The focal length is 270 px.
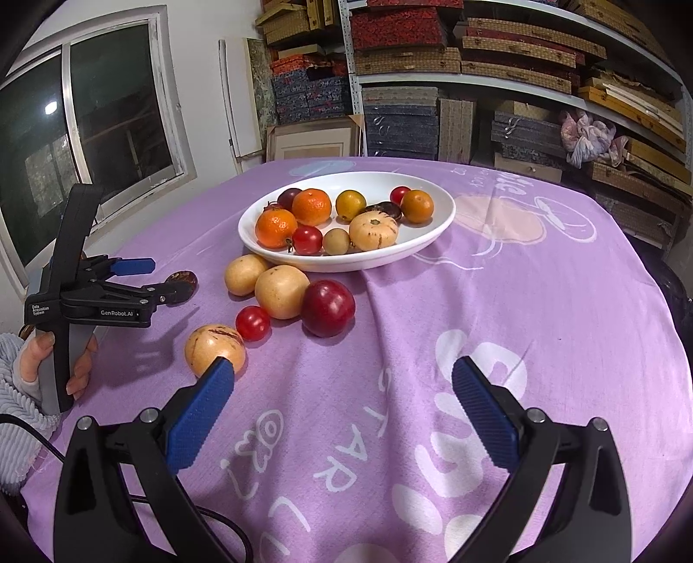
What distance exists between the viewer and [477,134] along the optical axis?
1.057 metres

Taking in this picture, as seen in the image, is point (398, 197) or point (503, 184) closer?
point (398, 197)

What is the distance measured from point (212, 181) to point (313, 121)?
0.679 meters

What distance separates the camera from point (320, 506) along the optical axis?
0.103 meters

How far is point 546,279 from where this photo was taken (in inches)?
8.43

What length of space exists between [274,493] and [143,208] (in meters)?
1.426

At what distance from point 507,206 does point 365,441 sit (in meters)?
0.393

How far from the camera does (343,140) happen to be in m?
1.257

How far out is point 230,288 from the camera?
0.767 feet

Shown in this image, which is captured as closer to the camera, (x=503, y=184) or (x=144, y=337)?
(x=144, y=337)

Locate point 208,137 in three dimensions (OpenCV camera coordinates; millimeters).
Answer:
(-760, -842, 1212)

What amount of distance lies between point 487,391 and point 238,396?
153mm

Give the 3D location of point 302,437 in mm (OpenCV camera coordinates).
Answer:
(-22, 85, 131)

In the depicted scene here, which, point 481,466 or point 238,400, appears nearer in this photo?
point 481,466

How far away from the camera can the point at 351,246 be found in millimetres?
257

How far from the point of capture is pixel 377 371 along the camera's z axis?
0.168 meters

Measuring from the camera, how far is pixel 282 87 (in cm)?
134.5
